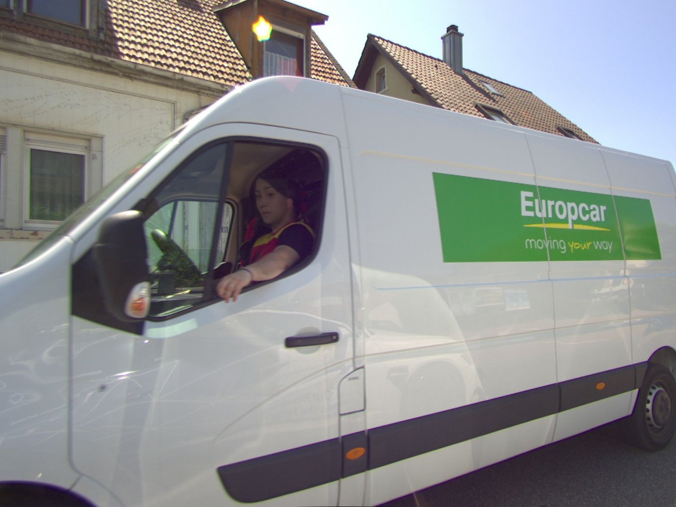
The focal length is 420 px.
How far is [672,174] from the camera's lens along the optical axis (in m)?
3.96

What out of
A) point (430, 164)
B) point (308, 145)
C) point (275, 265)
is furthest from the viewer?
point (430, 164)

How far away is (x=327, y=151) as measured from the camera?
2076 millimetres

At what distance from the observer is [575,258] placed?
9.58ft

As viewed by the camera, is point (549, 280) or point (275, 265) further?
point (549, 280)

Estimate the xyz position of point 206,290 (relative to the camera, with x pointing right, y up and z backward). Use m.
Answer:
(-0.54, -0.15, -1.73)

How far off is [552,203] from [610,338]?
1073 millimetres

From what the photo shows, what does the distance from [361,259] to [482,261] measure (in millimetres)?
793

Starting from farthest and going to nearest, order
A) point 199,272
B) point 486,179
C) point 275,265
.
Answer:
1. point 486,179
2. point 199,272
3. point 275,265

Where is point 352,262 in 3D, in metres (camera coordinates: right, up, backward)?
(0.07, -0.04, -2.12)

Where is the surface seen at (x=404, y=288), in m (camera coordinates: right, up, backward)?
(0.34, -0.18, -2.14)

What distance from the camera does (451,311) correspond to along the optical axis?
2.29 m

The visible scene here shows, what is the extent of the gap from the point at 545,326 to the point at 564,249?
0.58m

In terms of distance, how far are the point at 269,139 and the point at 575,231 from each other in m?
2.24

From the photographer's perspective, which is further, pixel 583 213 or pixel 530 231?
pixel 583 213

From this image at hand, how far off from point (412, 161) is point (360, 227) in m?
0.49

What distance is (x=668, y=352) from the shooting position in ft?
12.8

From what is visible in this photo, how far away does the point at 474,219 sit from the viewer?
248cm

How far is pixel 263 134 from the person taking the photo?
2.45 metres

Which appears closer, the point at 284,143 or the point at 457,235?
the point at 284,143

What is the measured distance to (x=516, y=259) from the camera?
2.61m

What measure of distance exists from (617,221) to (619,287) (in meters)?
0.52

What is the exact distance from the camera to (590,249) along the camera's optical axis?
3015mm
